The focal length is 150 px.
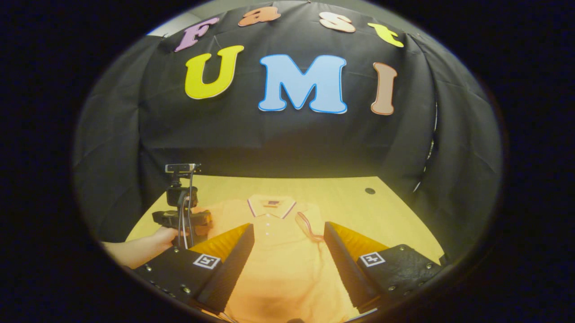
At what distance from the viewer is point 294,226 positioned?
40.7cm

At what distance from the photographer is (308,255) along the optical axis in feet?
0.993

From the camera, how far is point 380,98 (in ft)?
1.555

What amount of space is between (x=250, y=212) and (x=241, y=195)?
0.379ft

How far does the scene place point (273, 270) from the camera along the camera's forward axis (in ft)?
0.841

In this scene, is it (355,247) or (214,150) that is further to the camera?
(214,150)

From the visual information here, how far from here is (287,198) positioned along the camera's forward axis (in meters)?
0.540

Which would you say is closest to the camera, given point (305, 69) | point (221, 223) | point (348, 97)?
point (221, 223)

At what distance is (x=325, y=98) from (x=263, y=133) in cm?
30.2

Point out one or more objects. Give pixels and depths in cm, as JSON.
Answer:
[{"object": "orange polo shirt", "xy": [279, 264], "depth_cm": 27.3}, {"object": "wooden table", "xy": [360, 210], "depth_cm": 47.1}]

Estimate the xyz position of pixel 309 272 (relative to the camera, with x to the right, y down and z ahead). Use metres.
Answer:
(0.052, 0.294, 0.252)

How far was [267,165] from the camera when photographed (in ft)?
2.125

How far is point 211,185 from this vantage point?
586mm

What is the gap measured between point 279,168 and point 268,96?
1.176ft

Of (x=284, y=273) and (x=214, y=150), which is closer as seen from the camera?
(x=284, y=273)

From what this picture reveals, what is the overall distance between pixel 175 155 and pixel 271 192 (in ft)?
1.812

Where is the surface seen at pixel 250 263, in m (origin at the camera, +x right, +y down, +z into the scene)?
(-0.091, 0.274, 0.269)

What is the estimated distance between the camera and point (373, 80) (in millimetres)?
434
